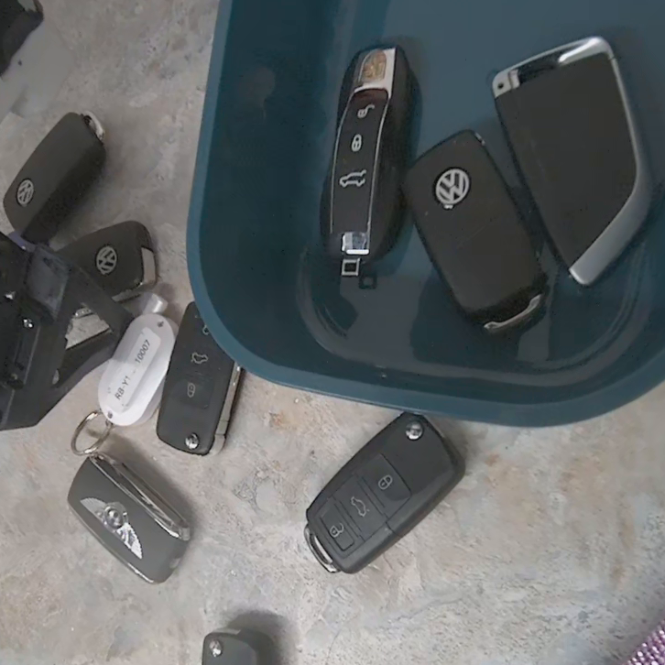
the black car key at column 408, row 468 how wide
About 3.4 centimeters.

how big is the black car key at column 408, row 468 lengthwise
About 7.0 centimeters.

